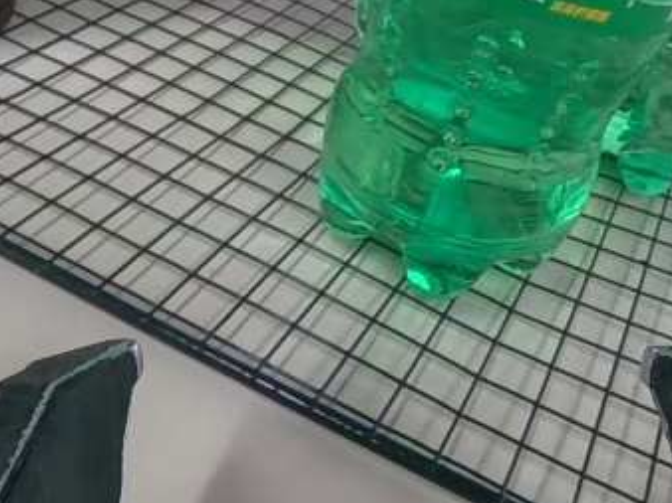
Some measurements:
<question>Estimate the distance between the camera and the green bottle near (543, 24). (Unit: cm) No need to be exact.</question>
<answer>roughly 14 cm</answer>
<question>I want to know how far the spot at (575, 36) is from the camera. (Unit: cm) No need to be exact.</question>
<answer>roughly 14 cm</answer>
